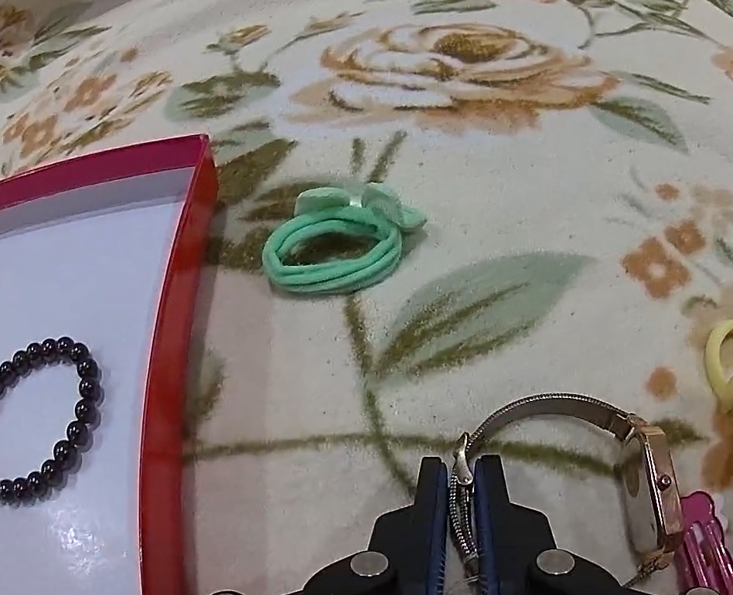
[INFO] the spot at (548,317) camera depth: 14.2 cm
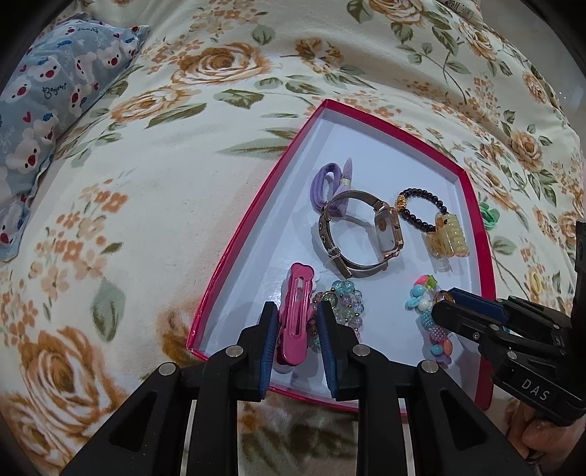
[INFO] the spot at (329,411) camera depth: 11.1 cm
